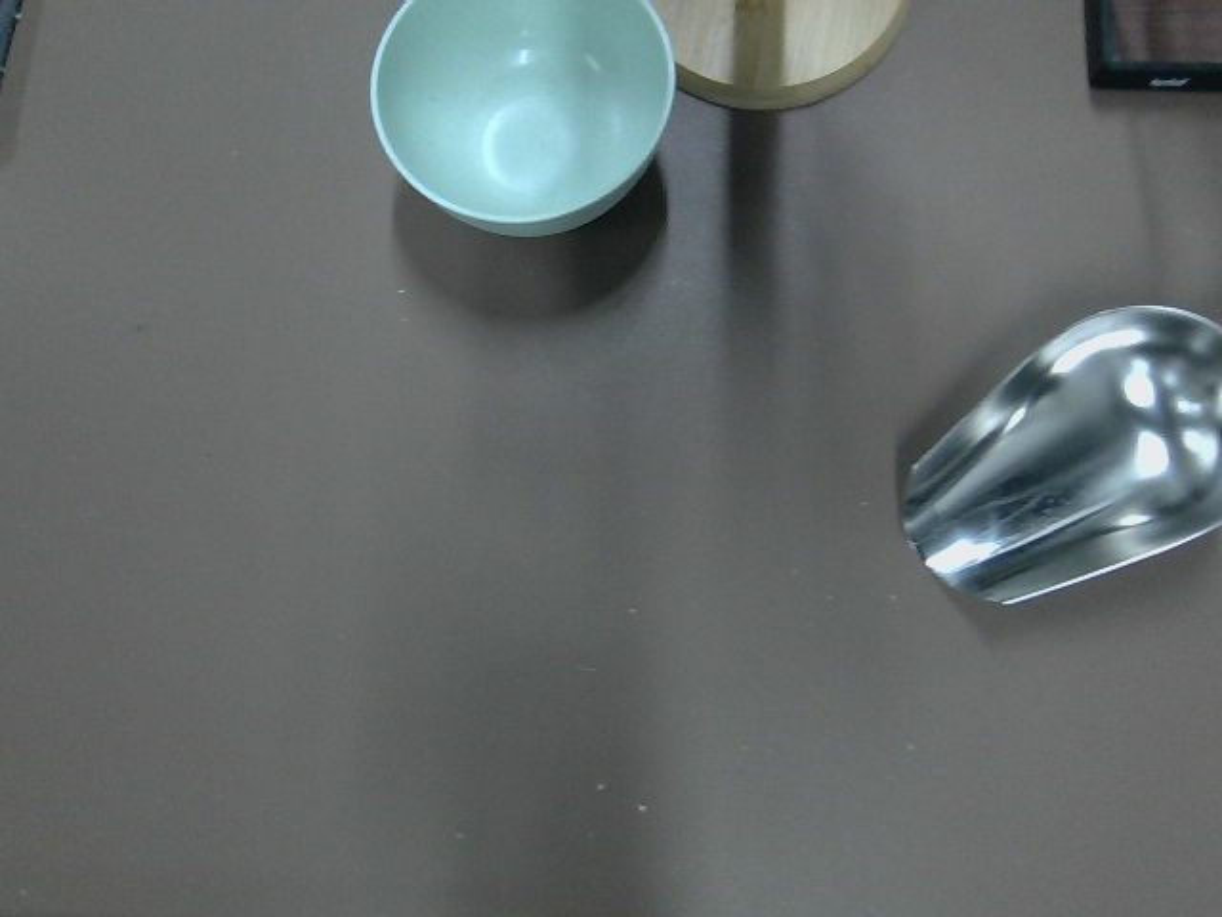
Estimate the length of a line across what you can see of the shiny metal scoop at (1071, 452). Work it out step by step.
True span ≈ 9.3 cm
Edge pixels: (1035, 351), (1113, 568)
Span in pixels = √((1113 - 1035)² + (568 - 351)²) = 231 px
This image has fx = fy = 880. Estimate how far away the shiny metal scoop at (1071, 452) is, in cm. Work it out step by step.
Distance = focal length · true span / span in pixels = 880 · 9.3 / 231 = 35.4 cm
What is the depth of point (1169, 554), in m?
0.379
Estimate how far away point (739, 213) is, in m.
0.421
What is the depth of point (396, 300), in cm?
42.5
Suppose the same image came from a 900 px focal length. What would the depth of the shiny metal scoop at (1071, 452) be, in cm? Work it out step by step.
Distance = focal length · true span / span in pixels = 900 · 9.3 / 231 = 36.2 cm
